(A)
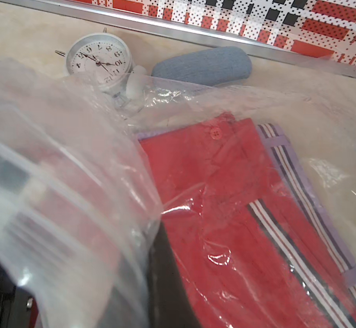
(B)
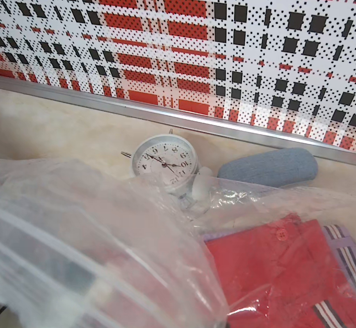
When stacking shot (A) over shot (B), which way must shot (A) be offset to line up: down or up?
Down.

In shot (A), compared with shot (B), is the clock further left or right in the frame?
Left.

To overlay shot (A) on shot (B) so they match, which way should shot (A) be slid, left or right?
Right.

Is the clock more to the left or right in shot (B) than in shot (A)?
Right.

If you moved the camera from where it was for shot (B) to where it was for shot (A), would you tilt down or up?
Down.

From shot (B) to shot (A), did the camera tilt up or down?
Down.

